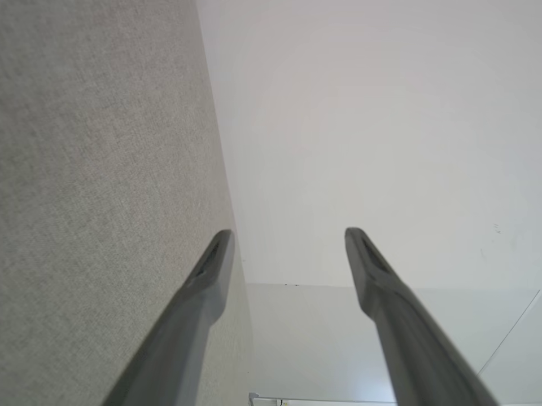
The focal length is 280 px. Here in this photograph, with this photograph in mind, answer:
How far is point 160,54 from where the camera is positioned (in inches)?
9.21

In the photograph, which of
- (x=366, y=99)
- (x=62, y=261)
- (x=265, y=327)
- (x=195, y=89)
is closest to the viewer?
(x=62, y=261)

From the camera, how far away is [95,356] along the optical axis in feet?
0.58

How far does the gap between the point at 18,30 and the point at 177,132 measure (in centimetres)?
14.3

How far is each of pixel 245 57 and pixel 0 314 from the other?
0.52m

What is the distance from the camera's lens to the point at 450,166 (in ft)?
1.84

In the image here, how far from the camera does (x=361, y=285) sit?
8.4 cm

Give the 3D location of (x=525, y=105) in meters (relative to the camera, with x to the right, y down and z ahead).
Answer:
(0.466, -0.180, 0.459)

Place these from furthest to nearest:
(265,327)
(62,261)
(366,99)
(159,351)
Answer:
(265,327)
(366,99)
(62,261)
(159,351)

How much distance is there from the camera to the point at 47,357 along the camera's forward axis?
0.15m

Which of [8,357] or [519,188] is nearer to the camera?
[8,357]

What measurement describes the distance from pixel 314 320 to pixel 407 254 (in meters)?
0.48

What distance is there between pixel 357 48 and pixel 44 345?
56.1 centimetres

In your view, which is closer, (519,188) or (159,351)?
(159,351)

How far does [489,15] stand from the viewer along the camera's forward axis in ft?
1.33

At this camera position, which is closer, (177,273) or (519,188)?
(177,273)

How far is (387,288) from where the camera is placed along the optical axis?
0.07 meters

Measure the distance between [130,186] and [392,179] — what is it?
565mm

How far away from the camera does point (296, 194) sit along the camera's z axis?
0.70 metres

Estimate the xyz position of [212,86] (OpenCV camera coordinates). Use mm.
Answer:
(-117, -234, 558)

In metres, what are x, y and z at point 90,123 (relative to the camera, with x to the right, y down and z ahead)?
(-0.104, -0.046, 0.163)

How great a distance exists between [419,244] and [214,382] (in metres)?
0.58

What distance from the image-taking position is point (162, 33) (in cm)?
23.6
